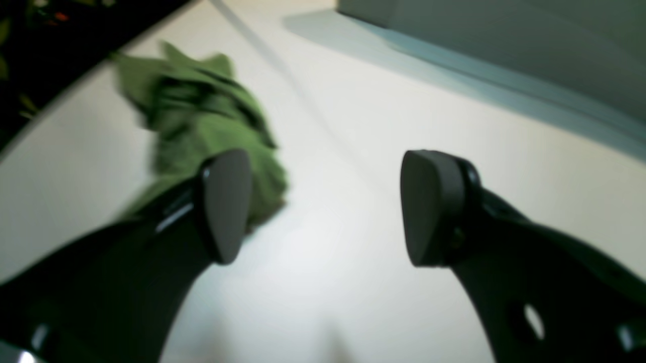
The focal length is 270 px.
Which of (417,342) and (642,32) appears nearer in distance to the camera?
(417,342)

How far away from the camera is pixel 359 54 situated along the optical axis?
1.308 ft

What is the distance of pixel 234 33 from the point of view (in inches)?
15.08

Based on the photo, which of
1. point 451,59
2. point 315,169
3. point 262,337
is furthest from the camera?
point 451,59

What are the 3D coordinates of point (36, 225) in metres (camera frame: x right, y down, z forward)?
(-0.235, 0.033, 0.215)

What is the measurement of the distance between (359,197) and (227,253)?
0.197m

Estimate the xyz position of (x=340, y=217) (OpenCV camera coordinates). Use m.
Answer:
(0.011, 0.031, 0.260)

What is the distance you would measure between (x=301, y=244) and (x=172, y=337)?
0.114m

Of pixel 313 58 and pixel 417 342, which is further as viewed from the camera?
pixel 313 58

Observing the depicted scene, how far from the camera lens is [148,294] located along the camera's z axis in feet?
0.202

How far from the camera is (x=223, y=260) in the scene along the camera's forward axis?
86mm

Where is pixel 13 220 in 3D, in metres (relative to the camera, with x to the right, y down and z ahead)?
(-0.253, 0.029, 0.214)

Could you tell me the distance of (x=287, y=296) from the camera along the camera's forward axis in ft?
0.714

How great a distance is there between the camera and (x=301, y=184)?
27.1 cm

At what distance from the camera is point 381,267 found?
0.788ft

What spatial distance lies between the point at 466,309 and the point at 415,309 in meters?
0.045

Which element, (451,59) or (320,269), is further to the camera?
(451,59)

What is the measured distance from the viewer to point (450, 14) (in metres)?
0.401

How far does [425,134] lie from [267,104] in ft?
0.633

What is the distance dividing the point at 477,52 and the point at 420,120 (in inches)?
7.47

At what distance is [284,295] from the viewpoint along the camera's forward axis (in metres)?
0.218

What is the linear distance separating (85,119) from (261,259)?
0.757 feet

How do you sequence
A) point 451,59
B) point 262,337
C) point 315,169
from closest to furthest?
point 262,337 → point 315,169 → point 451,59
